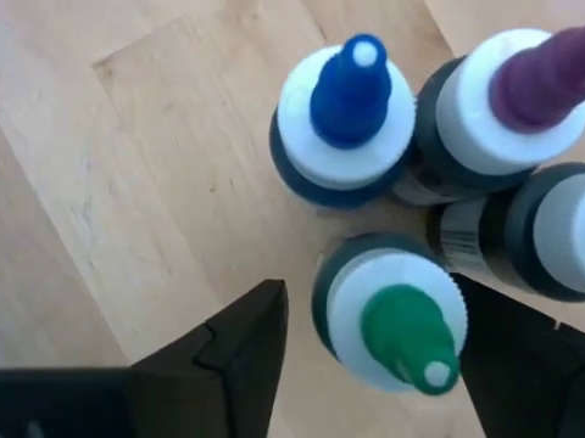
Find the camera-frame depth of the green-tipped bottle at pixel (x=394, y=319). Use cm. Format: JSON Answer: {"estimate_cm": 6.6}
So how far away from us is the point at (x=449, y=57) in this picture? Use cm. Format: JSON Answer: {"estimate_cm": 17.4}
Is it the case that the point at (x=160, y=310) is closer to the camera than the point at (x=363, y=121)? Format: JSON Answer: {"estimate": false}
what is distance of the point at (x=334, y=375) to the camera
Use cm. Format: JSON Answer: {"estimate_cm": 17.2}
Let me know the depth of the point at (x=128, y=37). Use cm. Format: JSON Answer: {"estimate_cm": 18.7}
